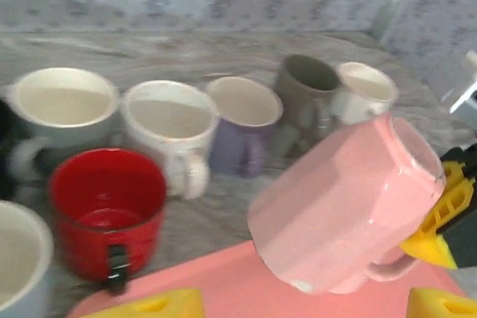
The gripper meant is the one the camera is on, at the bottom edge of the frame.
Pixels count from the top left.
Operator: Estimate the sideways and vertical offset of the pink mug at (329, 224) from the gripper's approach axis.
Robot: Go 0.6 in right and 2.4 in down.
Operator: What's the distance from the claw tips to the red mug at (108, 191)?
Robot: About 13.0 in straight-line.
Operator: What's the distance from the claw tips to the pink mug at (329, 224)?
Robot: About 5.4 in straight-line.
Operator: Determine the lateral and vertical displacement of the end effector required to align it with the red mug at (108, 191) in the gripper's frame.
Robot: It's 7.1 in left and 4.5 in down in the gripper's frame.
